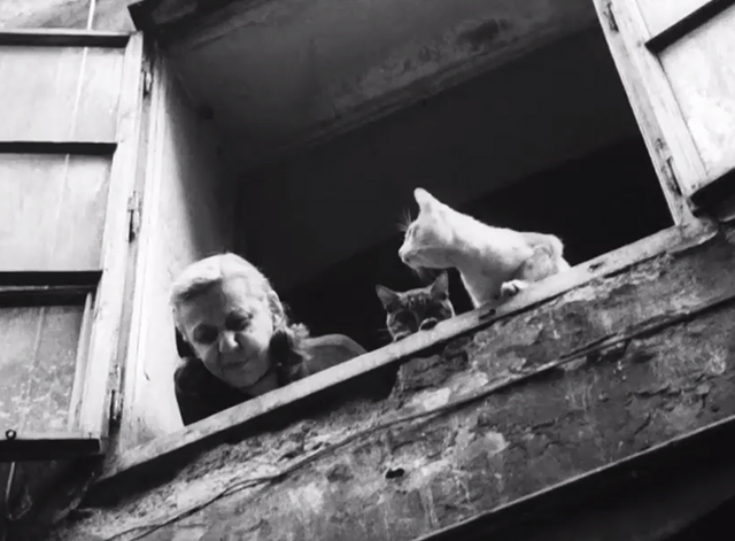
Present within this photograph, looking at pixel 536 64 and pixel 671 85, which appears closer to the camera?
pixel 671 85

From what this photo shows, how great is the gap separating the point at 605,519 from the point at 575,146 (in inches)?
121

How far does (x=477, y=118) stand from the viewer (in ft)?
17.2

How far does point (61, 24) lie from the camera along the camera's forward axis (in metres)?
4.90

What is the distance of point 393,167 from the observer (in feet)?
17.6

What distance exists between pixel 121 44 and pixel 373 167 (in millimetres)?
1352

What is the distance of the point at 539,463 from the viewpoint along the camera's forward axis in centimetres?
273

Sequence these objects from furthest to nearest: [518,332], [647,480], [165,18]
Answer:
1. [165,18]
2. [518,332]
3. [647,480]

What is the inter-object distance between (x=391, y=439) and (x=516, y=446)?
362 mm

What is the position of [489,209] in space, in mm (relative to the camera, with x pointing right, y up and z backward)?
(591, 294, -5461)

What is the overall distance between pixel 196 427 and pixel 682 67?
1.81 metres

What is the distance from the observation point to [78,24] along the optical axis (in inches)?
191

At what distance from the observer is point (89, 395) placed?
336cm

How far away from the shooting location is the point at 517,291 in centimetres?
317

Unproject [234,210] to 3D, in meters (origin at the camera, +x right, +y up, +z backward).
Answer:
(-0.61, 0.27, -5.18)

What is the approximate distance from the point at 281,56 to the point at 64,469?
7.23 feet

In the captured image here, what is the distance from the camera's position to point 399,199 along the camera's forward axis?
5.46 metres

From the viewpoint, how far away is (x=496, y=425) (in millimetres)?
2871

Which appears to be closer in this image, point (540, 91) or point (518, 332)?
point (518, 332)

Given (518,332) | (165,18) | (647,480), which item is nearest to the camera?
(647,480)

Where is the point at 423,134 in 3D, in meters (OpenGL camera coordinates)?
(0.26, 0.63, -5.24)

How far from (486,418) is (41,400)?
4.57 feet

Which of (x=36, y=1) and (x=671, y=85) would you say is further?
(x=36, y=1)
